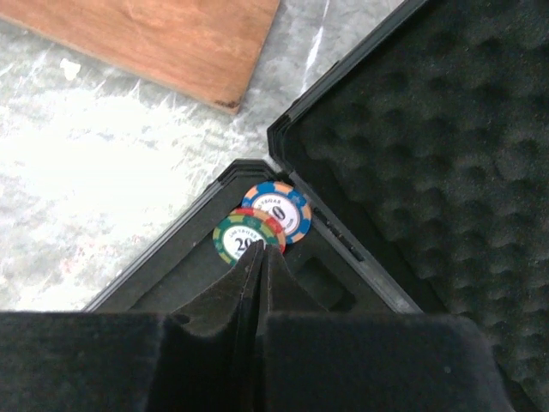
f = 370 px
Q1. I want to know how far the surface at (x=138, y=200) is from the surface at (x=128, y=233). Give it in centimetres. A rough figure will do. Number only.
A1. 2

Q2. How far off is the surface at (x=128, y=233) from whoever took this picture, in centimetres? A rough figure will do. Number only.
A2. 25

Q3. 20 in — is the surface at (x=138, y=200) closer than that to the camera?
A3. yes

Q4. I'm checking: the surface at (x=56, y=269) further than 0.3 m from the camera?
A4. no

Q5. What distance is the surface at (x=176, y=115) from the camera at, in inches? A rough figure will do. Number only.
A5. 10

